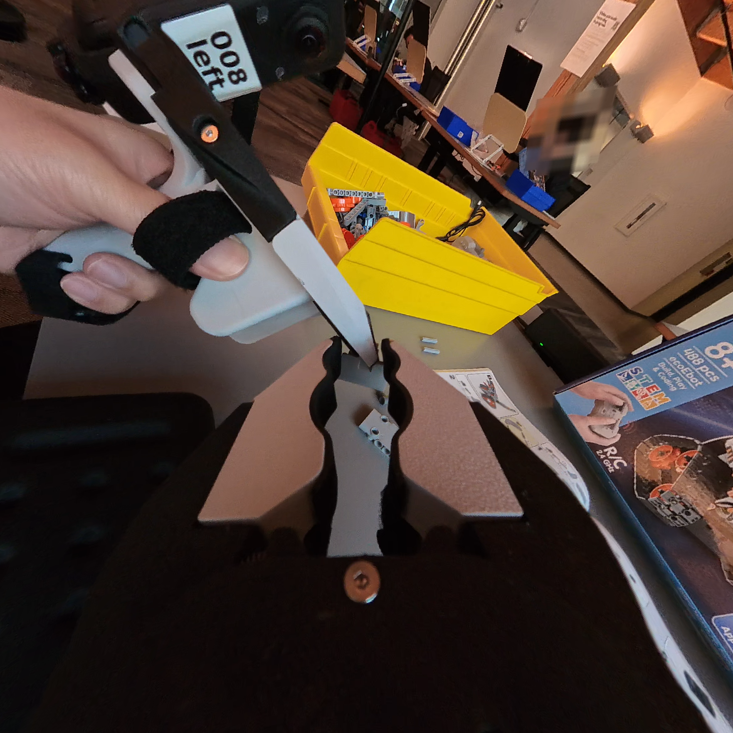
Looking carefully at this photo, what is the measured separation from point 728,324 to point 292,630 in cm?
48.7

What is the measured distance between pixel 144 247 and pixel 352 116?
463.7cm

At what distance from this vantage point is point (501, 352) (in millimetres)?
449

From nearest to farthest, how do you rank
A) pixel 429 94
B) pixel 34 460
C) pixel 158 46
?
pixel 158 46, pixel 34 460, pixel 429 94

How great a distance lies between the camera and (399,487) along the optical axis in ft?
0.235

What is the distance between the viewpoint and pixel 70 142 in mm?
104

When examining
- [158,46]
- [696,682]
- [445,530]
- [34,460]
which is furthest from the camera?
[696,682]

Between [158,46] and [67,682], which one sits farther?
[158,46]

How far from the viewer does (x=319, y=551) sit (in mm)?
175

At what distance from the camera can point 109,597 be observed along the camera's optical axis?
5.2 cm

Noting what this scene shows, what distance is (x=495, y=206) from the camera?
2.124 meters

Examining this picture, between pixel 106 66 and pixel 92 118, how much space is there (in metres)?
0.034

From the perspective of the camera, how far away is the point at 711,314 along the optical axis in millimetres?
3184

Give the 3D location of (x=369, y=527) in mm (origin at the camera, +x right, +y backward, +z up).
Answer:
(2, -198, -102)

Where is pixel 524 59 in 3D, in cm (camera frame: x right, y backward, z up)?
(89.1, -173.4, 172.5)

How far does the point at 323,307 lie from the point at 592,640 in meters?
0.113

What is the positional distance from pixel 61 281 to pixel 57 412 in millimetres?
58

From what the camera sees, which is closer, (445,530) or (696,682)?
(445,530)

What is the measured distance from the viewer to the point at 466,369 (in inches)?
14.76

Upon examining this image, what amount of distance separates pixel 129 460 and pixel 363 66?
4.650 metres

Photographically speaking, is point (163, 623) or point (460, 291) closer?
point (163, 623)

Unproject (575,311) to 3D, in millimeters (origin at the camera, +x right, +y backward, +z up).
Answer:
(2753, -4049, 729)

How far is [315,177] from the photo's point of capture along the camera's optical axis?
0.373 meters
